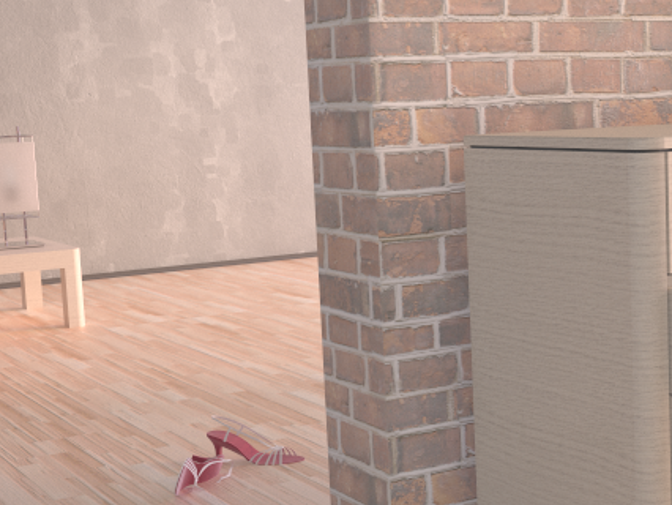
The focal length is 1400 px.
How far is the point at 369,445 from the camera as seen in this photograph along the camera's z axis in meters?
2.03

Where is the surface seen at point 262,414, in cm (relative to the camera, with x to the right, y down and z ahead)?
(-16, 35, 304)

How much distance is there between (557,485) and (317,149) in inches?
24.7

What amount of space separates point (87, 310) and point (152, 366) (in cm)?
114

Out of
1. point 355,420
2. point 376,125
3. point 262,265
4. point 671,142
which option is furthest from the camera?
point 262,265

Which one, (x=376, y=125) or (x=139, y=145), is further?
(x=139, y=145)

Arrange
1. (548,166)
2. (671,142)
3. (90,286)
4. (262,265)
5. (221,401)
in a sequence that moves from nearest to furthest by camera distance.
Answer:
(671,142) → (548,166) → (221,401) → (90,286) → (262,265)

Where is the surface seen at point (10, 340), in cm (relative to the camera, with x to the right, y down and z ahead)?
(-94, 26, 420)

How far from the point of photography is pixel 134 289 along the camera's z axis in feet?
17.0

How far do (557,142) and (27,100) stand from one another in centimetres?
396

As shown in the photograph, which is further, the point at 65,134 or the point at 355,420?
the point at 65,134

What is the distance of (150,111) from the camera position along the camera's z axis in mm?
5604

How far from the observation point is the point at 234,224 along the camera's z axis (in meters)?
5.80

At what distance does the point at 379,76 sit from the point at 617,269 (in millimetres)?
476

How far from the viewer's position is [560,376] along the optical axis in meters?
1.76

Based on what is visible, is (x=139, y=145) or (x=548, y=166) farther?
(x=139, y=145)

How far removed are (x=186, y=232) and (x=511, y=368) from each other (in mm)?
3937

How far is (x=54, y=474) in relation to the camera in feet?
8.68

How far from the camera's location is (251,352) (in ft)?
12.4

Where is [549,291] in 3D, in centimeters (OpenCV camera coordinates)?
(27, 5, 177)

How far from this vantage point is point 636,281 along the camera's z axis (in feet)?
5.28

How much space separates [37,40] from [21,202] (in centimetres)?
115

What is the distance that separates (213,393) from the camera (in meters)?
3.28
